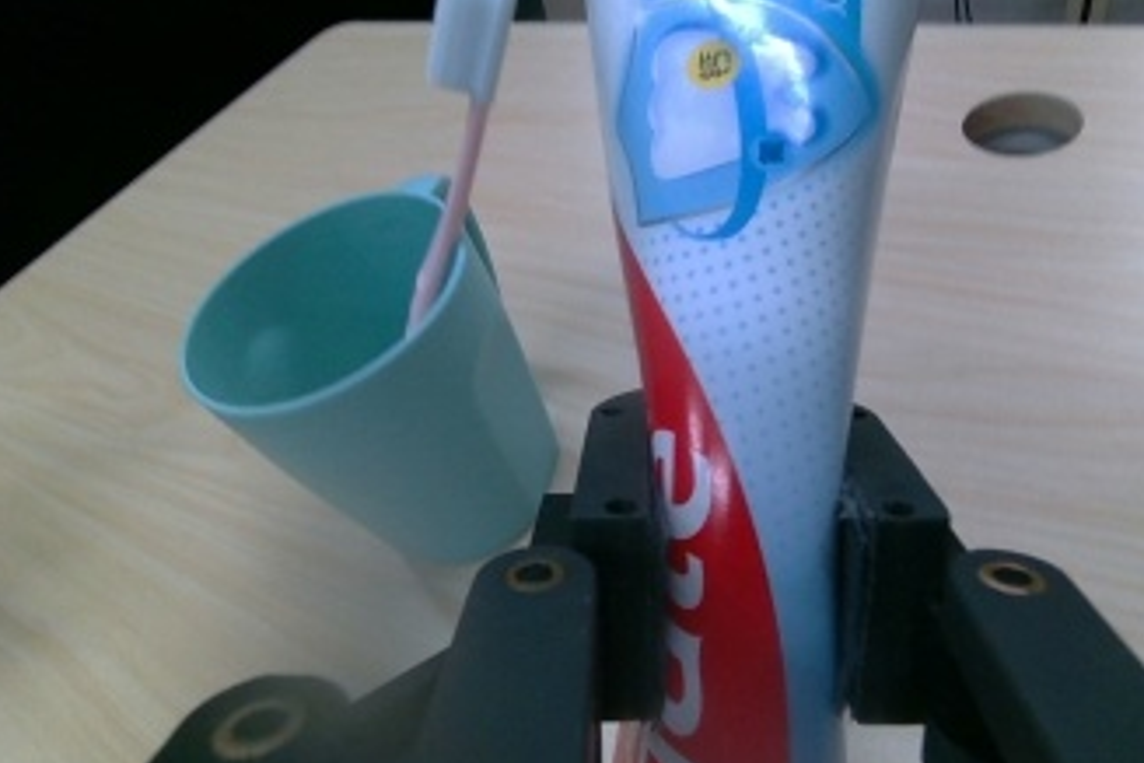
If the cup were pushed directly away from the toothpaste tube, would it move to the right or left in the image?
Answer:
left
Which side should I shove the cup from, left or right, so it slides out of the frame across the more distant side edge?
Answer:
left
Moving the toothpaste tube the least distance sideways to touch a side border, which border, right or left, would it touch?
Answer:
right
